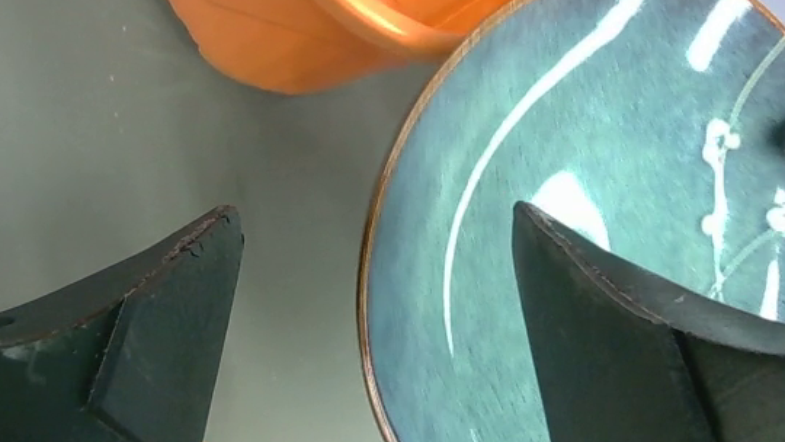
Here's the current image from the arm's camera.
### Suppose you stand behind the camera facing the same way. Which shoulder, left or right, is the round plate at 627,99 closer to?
right

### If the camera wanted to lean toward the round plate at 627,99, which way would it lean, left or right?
right

